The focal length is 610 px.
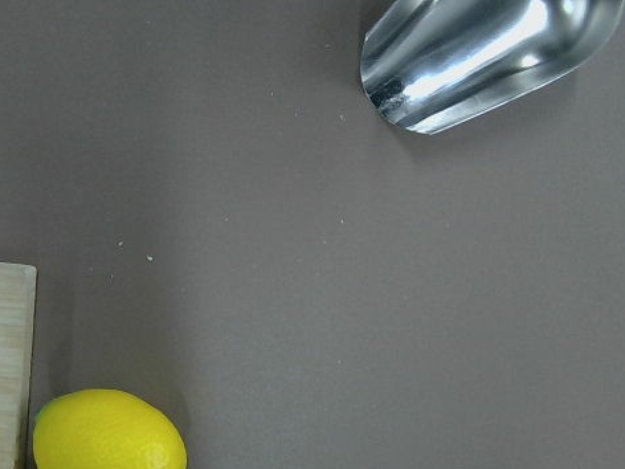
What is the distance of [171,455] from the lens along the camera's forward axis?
13.21 inches

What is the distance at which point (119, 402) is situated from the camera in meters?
0.339

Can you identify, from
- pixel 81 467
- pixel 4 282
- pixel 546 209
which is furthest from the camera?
pixel 546 209

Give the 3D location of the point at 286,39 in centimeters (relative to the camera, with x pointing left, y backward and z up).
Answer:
(1.5, -36.2, 11.6)

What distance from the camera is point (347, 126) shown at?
1.214ft

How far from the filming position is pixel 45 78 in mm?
352

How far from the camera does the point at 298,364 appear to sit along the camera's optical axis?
1.251ft

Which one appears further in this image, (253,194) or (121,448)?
(253,194)

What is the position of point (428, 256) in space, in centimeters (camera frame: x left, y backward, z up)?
(-7.1, -38.2, -1.3)

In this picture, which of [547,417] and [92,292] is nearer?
[92,292]

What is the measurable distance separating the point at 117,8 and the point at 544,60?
0.248 m

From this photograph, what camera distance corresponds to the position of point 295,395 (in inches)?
15.09

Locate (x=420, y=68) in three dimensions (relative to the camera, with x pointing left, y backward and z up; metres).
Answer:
(-0.062, -0.351, 0.095)

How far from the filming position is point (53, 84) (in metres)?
0.353

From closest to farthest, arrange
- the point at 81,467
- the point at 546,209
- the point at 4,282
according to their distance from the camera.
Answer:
the point at 81,467
the point at 4,282
the point at 546,209

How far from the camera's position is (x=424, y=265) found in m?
0.383

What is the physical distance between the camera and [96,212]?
0.362 metres

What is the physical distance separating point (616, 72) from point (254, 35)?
0.730 ft

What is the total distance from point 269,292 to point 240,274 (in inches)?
0.82

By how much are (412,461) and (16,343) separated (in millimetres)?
252

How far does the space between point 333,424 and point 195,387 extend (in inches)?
3.50

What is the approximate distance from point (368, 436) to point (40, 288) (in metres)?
0.222
